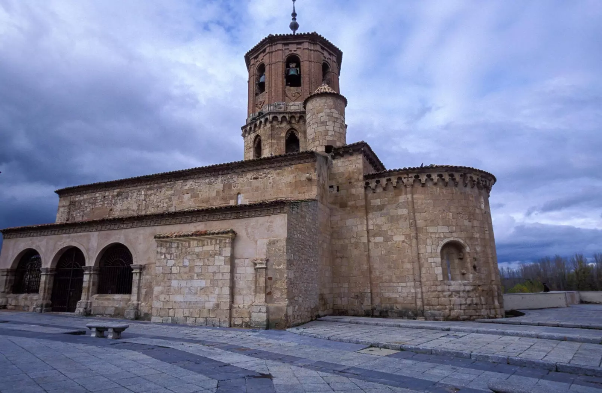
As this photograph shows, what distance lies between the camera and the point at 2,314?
14.3 m

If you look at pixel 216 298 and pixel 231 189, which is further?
pixel 231 189

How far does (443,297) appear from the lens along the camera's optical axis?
1330 centimetres

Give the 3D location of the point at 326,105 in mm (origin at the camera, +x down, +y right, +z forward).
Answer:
(-4478, 1246, 17625)

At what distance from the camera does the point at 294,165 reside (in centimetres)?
1494

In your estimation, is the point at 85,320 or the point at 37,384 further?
the point at 85,320

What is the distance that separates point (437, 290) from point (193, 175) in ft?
37.8

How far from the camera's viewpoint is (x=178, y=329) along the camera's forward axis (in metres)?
10.6

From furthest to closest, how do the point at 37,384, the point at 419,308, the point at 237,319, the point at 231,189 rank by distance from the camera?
the point at 231,189, the point at 419,308, the point at 237,319, the point at 37,384

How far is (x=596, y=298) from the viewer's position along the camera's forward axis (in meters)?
22.4

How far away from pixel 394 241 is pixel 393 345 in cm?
670

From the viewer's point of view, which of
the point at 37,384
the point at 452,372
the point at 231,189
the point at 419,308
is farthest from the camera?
the point at 231,189

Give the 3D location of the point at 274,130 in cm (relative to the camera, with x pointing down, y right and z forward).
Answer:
(-362, -148, 1970)

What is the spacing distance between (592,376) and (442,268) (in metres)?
7.91

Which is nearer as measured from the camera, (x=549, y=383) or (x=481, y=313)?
(x=549, y=383)

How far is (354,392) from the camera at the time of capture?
192 inches

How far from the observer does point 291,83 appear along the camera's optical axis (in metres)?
21.0

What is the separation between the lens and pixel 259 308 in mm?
10844

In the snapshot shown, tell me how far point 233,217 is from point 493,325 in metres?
9.21

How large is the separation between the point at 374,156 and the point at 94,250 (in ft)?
42.3

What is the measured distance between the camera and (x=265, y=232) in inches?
461

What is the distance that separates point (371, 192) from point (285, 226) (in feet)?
16.8

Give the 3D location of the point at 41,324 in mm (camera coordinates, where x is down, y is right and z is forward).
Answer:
(4122, -8347, 11555)
